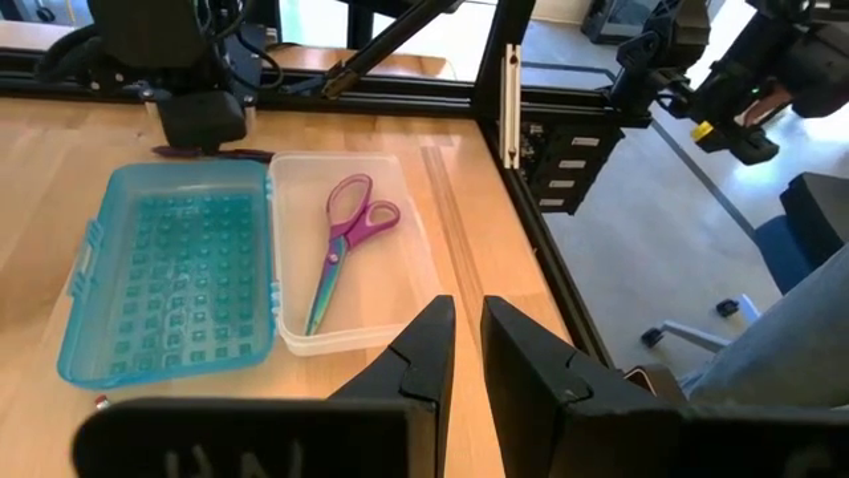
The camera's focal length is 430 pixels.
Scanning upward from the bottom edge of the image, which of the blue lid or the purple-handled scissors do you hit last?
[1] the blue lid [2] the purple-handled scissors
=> [2]
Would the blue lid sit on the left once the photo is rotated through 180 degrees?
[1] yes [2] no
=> [2]
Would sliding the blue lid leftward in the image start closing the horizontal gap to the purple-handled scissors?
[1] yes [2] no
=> [2]
